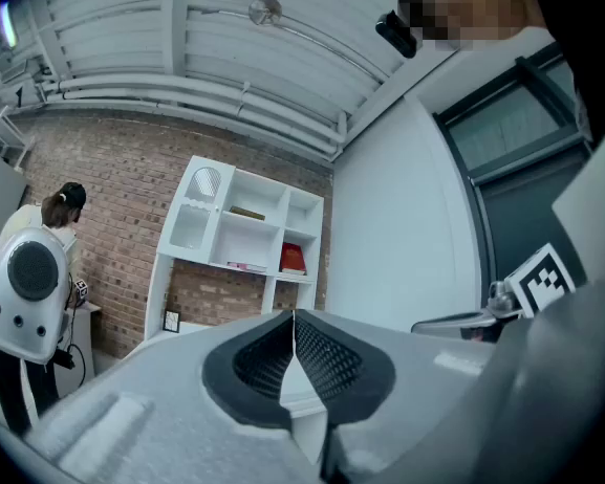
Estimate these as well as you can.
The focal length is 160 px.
(1) Compute the depth of pixel 203,249 in camera coordinates.
Solution: Somewhere near 79.1 centimeters.
(2) How far into the scene is pixel 339,244, counting from the camera?
Solution: Roughly 147.1 centimeters from the viewpoint.
(3) Of pixel 353,356 and pixel 368,241, which sits deeper in the scene?
Solution: I think pixel 368,241.
